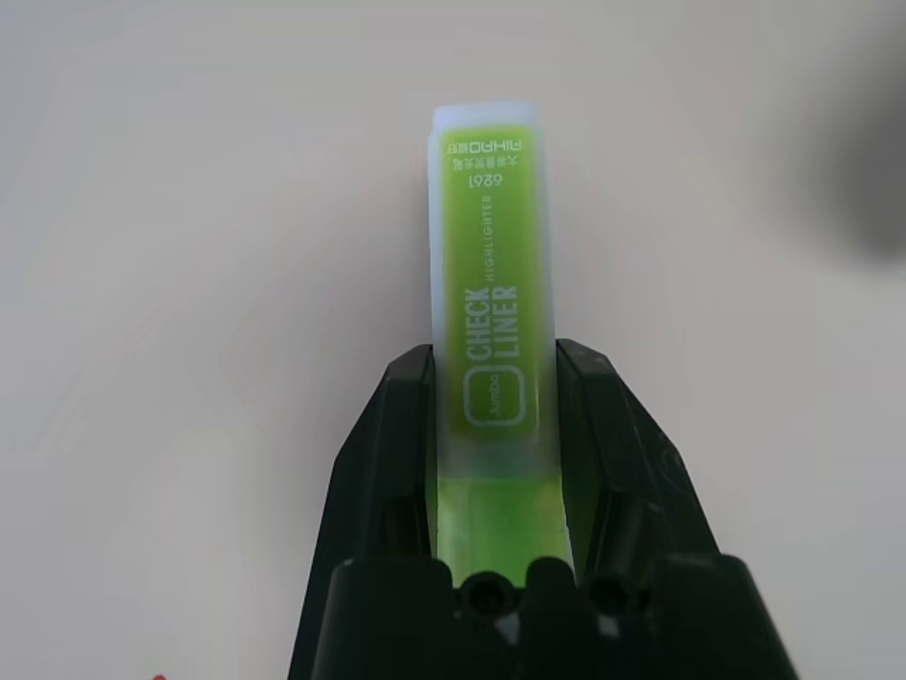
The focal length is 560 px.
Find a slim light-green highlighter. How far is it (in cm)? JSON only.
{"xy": [501, 520], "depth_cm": 10.7}
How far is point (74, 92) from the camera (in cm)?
17.3
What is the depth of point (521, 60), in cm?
15.9
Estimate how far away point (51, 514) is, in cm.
14.3
